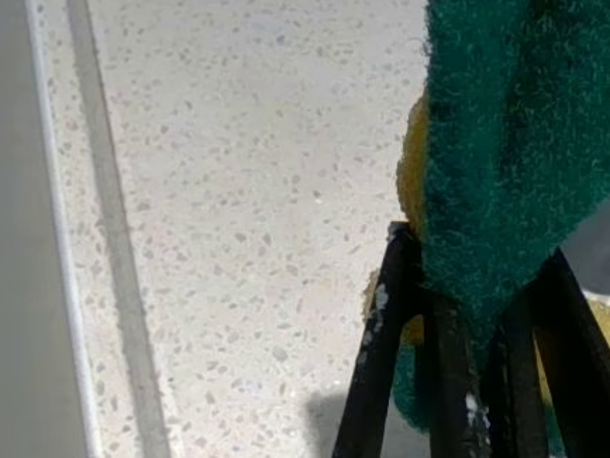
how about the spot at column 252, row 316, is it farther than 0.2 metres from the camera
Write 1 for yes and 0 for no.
1
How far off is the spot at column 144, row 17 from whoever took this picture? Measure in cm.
around 42.7 centimetres
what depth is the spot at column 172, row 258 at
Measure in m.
around 0.356 metres
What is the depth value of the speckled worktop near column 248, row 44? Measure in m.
around 0.411 metres
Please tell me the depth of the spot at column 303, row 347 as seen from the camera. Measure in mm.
around 330 millimetres
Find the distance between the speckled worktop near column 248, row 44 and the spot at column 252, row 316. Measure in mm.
around 134 millimetres
